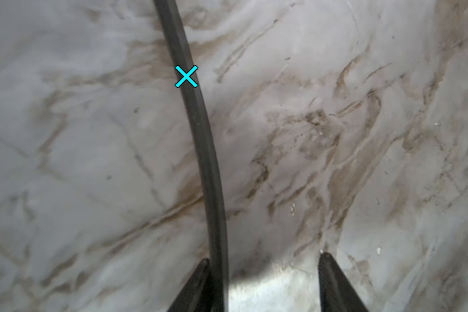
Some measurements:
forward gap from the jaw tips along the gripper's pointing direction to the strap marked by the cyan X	3.2 cm
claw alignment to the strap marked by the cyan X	left by 3.0 cm and up by 7.0 cm
